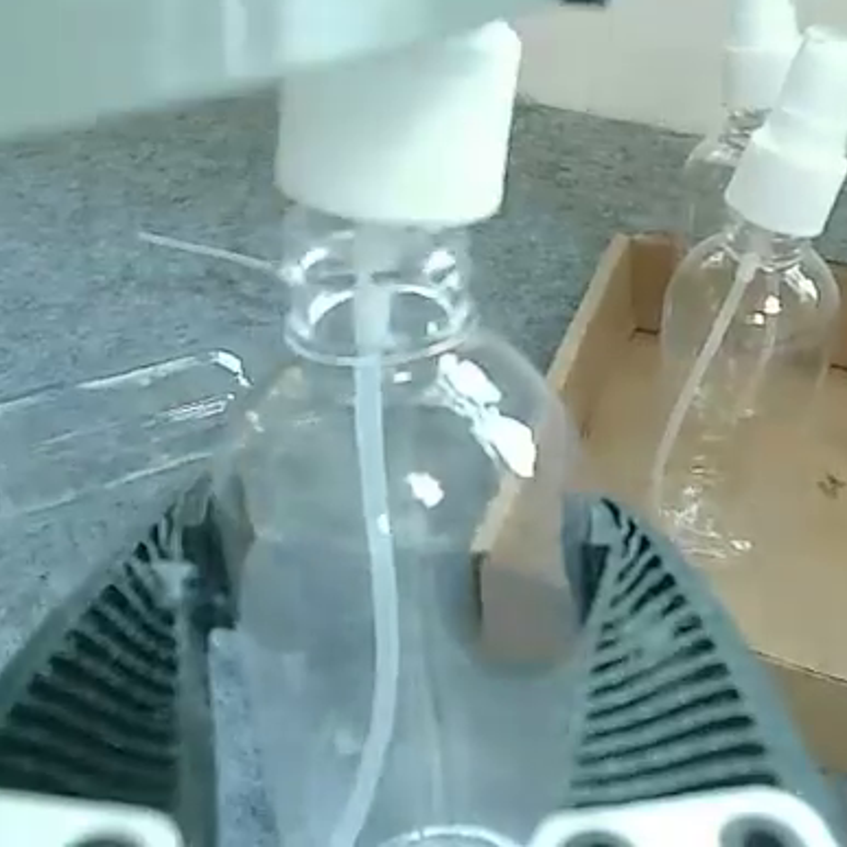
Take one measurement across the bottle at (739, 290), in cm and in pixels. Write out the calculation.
Real size ≈ 3.9 cm
Opposite edges: (673, 279), (837, 307)
Size in pixels = √((837 − 673)² + (307 − 279)²) = 166 px
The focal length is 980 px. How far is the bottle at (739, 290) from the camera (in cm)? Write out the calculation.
Distance from the camera = focal length × real size / size in pixels = 980 × 3.9 / 166 = 23.0 cm
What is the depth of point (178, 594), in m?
0.099
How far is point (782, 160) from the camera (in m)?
0.212
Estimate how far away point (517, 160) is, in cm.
46.4
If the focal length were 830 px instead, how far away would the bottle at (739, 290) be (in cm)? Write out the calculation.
Distance from the camera = focal length × real size / size in pixels = 830 × 3.9 / 166 = 19.5 cm
